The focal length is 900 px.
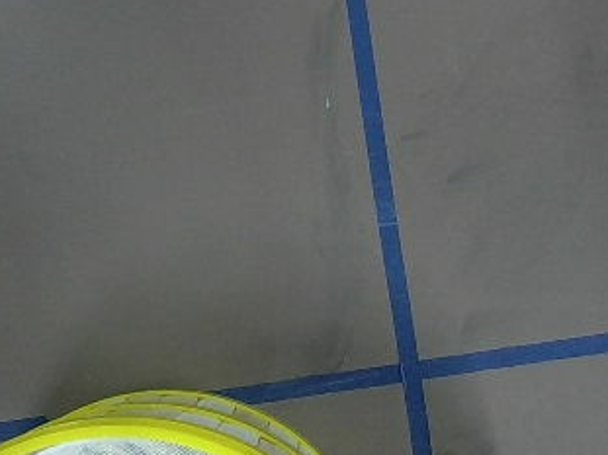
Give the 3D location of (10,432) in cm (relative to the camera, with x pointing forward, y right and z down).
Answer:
(46.6, -15.3, 10.7)

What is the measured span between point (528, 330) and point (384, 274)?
80 millimetres

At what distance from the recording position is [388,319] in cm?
46.6

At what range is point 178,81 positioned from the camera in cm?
47.3

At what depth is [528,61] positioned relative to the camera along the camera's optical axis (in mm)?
470

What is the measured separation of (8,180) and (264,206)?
134mm

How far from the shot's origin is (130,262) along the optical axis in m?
0.469

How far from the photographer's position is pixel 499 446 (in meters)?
0.462

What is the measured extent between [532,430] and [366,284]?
0.376ft

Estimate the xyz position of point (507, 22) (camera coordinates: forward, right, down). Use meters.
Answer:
(0.471, 0.104, -0.105)

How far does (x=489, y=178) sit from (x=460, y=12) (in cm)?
8.7

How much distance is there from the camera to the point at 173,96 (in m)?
0.472

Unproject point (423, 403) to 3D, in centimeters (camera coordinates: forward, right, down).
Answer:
(46.3, 6.2, 9.1)

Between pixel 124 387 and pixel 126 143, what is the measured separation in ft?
0.417

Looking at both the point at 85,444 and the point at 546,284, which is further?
the point at 546,284

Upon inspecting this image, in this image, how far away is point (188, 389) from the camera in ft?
1.528

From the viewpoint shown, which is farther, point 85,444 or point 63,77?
point 63,77

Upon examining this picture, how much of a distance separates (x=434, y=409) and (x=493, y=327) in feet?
0.171

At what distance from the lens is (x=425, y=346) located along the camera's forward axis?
0.465m

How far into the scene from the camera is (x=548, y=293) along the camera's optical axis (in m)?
0.465
